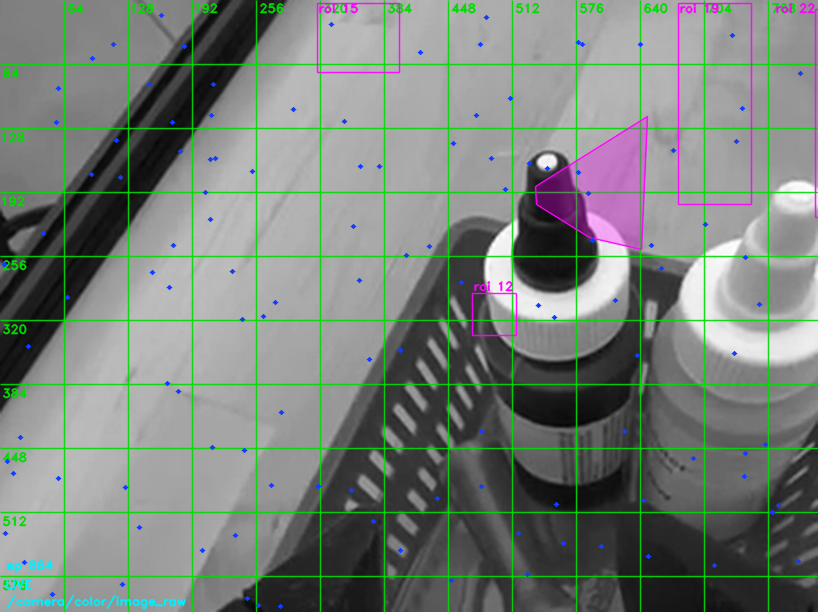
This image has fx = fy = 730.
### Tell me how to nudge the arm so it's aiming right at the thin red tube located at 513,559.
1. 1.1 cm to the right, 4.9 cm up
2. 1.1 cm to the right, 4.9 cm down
2

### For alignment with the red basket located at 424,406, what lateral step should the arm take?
1.2 cm to the left

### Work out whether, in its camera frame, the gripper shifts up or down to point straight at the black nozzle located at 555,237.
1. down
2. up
2

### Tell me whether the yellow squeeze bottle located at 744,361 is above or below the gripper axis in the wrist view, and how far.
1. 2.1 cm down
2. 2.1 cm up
2

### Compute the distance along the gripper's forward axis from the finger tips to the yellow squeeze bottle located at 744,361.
1.7 cm

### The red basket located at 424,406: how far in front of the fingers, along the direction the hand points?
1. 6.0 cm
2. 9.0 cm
2

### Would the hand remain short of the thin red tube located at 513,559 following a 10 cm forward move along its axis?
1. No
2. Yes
1

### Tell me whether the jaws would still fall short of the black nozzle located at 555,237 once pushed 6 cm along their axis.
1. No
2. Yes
1

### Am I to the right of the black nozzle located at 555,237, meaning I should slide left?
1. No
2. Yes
1

